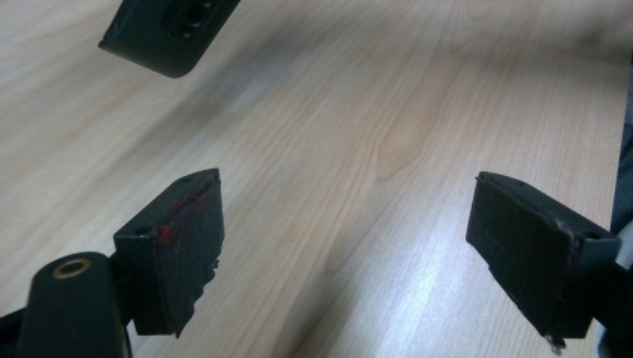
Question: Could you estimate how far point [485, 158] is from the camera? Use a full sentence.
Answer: The distance from the camera to point [485, 158] is 19.4 centimeters.

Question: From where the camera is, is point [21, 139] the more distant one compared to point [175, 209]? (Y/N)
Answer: Y

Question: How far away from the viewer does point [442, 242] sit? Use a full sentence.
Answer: Looking through the camera, point [442, 242] is about 16.5 centimeters away.

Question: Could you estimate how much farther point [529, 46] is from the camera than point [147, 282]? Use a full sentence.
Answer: The front-to-back separation from point [147, 282] back to point [529, 46] is 18.6 centimeters.

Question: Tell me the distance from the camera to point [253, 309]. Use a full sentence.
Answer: The scene depth at point [253, 309] is 14.0 centimeters.

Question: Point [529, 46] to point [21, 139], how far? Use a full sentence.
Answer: The vector from point [529, 46] to point [21, 139] has a length of 34.0 centimeters.

